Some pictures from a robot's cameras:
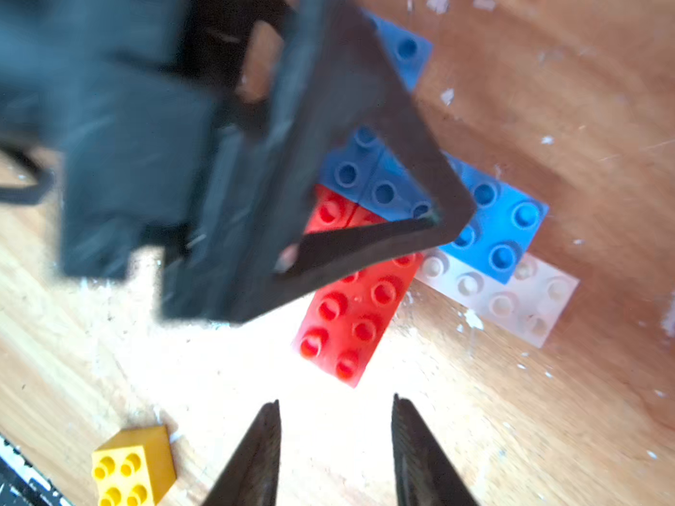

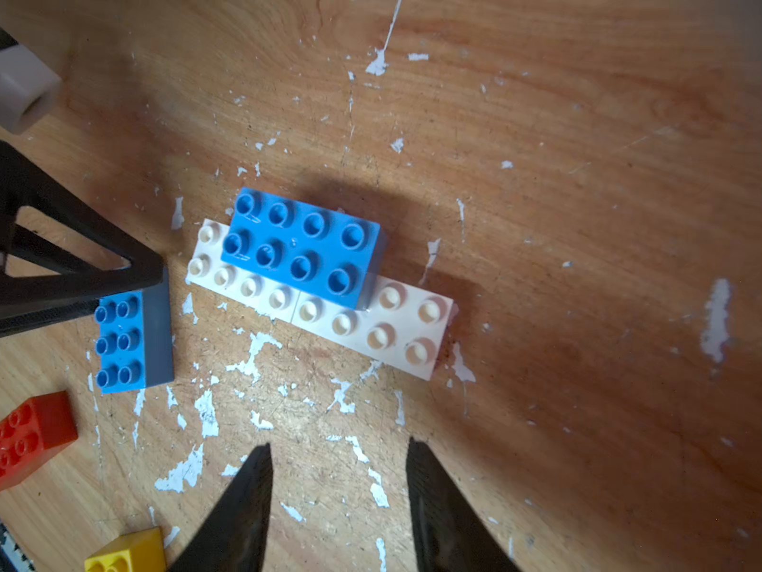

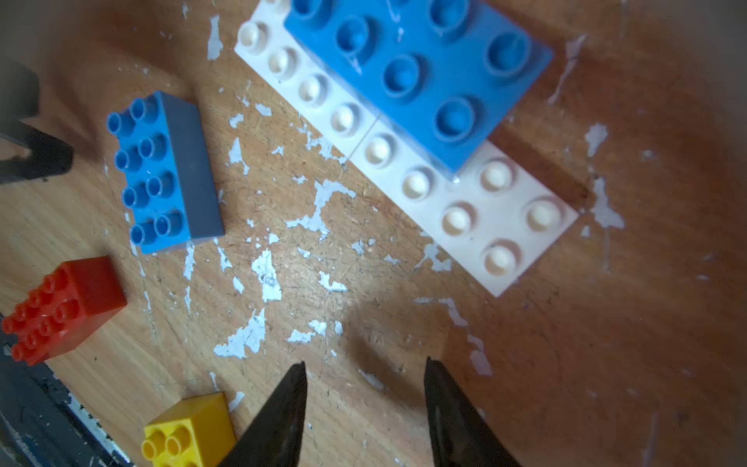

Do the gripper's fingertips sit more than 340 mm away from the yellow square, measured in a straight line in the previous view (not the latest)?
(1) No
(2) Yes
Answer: 1
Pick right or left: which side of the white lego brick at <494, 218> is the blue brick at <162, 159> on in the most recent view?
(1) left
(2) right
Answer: 1
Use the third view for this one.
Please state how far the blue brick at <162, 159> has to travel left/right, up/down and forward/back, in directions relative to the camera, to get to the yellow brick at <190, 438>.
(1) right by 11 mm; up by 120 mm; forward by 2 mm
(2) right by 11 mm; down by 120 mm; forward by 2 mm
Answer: 2
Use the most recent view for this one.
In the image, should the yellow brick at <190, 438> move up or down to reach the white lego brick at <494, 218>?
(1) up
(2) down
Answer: 1
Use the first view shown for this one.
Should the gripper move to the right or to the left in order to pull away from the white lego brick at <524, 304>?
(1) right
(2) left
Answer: 2
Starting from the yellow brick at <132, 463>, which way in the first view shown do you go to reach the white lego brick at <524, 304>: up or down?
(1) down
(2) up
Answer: 2
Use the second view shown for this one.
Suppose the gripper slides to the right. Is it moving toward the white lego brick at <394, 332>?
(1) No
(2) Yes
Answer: 2
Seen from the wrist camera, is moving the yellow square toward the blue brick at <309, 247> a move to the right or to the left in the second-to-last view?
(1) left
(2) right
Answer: 2
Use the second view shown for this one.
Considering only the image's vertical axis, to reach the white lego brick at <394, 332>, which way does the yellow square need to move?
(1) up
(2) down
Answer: 1
